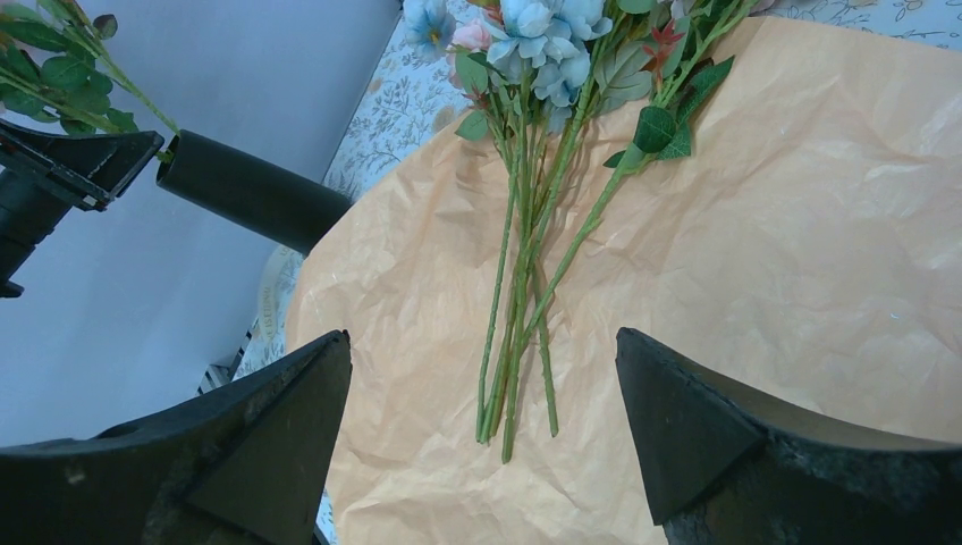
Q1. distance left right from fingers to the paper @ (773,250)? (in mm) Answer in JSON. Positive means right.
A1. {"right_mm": 159}

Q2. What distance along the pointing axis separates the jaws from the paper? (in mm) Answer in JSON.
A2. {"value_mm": 102}

